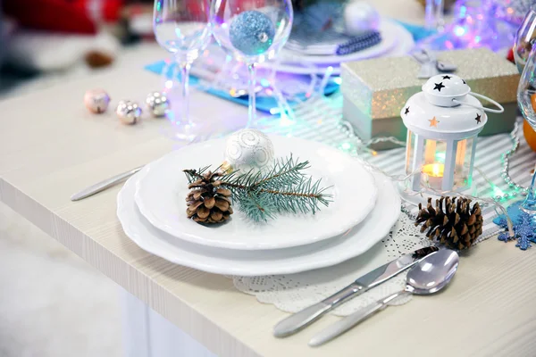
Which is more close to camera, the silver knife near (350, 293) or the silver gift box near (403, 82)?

silver knife

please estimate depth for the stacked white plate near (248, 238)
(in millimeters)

912

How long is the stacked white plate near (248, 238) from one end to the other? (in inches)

10.5

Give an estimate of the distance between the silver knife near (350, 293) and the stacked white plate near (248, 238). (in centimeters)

10.6

